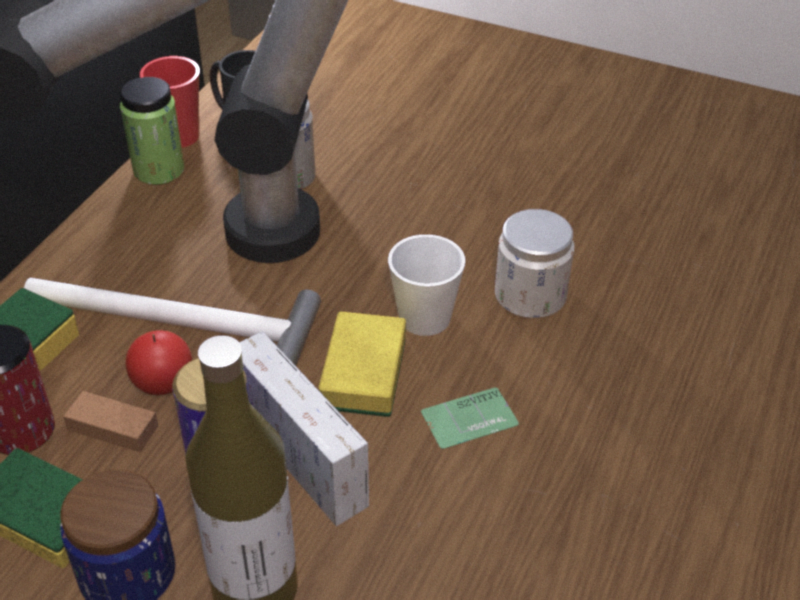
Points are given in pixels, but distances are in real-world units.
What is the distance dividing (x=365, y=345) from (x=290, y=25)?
0.33 metres

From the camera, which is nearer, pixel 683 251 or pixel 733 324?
pixel 733 324

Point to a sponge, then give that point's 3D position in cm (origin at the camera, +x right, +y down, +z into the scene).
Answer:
[34,504], at (-33.1, 18.5, 102.9)

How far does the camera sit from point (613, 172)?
1441 mm

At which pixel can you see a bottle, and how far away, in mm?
(240, 486), 848 mm

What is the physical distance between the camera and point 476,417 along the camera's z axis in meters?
1.15

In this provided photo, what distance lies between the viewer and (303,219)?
1.32m

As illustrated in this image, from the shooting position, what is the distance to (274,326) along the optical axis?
47.43 inches

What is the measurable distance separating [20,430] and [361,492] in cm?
33.3

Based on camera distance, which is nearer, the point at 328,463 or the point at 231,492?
the point at 231,492

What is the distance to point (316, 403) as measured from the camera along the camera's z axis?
103.4 centimetres

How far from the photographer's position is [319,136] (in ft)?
4.90

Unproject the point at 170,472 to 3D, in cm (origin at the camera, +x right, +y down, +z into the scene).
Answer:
(-22.1, 16.6, 109.5)

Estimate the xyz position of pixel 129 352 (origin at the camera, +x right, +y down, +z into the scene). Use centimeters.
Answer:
(-27.1, 5.3, 114.0)

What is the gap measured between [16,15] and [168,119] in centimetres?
26.1

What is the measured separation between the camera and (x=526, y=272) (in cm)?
120.0

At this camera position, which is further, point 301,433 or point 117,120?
point 117,120

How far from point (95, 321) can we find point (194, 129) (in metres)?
0.34

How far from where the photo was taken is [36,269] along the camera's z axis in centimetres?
130.2
